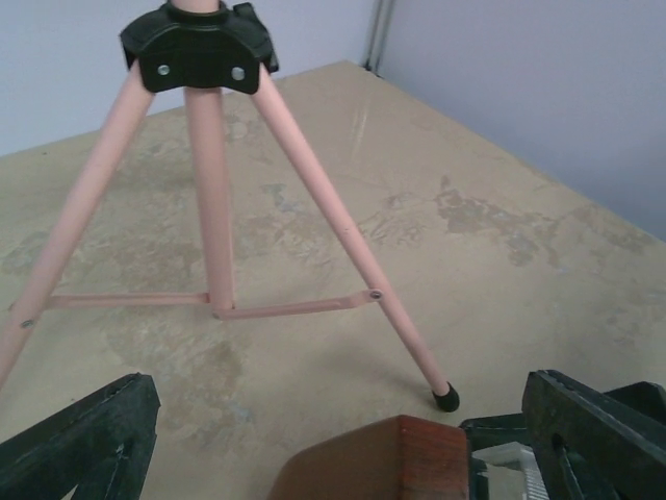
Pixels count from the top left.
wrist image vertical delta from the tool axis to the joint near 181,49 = 0.08 m up
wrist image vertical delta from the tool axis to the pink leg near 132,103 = 0.05 m up
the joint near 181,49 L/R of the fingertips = left
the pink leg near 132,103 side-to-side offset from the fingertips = 0.09 m to the left
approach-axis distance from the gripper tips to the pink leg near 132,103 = 0.12 m
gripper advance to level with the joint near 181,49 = 0.12 m
